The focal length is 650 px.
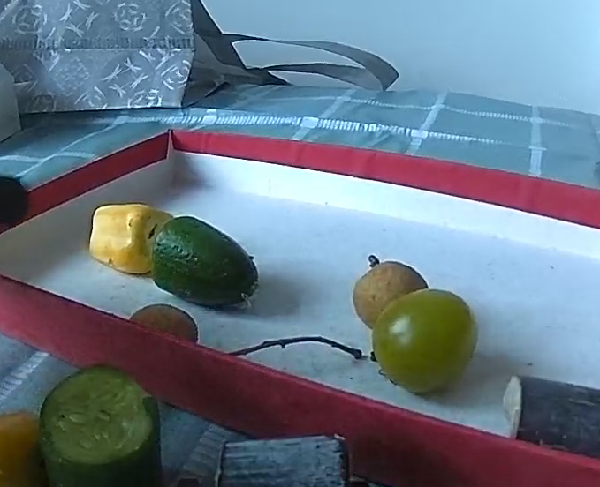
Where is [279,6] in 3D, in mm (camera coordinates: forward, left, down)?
(817, 24, -309)

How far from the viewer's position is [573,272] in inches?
11.44

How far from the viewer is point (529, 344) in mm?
241

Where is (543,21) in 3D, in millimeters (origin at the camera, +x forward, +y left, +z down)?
(717, -287, -270)

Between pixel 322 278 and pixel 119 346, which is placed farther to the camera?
pixel 322 278

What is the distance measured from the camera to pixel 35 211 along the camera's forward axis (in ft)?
1.060

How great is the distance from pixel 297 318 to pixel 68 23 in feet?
1.512

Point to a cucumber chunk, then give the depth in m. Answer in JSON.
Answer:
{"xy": [100, 445], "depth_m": 0.153}

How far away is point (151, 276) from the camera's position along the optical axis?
27.1 centimetres

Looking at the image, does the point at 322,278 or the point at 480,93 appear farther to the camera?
the point at 480,93

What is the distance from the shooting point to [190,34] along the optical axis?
571 mm

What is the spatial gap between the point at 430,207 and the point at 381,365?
5.60 inches

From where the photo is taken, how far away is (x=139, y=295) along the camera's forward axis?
0.281m

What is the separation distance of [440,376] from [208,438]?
0.077 m

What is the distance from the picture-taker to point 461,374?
22.6 centimetres

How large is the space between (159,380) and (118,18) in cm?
46.6

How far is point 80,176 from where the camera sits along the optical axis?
350 millimetres

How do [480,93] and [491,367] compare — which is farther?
[480,93]
